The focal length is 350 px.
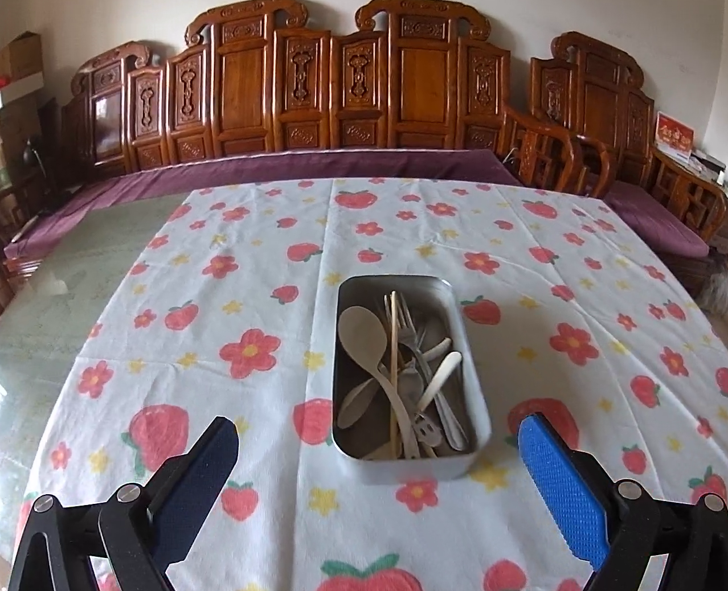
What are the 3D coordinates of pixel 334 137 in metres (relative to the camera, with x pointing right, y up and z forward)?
(-0.118, 0.615, 1.263)

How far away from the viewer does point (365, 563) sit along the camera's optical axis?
8.15 inches

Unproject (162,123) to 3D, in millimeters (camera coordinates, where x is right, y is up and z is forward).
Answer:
(-874, 757, 1199)

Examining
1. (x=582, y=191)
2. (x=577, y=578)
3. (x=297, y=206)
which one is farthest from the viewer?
(x=582, y=191)

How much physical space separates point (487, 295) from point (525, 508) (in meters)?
0.276

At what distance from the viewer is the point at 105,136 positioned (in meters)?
1.200

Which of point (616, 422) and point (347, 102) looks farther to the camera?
point (347, 102)

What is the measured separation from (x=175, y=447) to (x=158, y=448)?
20 mm

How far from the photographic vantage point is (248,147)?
4.177 ft

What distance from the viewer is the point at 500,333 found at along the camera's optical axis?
0.390 metres

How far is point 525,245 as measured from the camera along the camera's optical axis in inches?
21.40

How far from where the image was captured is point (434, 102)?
3.908 feet

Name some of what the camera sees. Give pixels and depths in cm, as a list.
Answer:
- white cloth (522, 285): 46.0 cm
- tabletop (244, 530): 22.3 cm
- metal tray (480, 398): 26.5 cm

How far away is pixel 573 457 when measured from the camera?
0.250 feet

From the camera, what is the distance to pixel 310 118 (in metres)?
1.225

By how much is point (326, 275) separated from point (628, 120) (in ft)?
5.353

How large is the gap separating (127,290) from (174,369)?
21.1cm

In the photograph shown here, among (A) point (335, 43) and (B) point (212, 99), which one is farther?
(B) point (212, 99)
